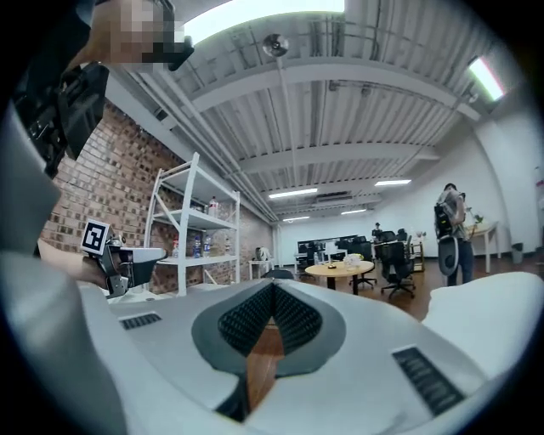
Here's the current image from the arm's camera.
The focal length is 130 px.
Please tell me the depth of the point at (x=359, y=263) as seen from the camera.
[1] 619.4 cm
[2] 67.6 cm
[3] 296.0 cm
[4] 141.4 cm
4
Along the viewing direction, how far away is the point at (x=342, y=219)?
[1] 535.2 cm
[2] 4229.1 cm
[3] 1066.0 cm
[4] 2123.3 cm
1
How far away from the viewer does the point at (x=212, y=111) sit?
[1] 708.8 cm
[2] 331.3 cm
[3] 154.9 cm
3
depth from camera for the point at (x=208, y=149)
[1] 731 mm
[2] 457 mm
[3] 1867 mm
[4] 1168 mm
3
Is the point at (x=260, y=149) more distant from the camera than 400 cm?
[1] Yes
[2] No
2
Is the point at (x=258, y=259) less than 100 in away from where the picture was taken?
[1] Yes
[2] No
2
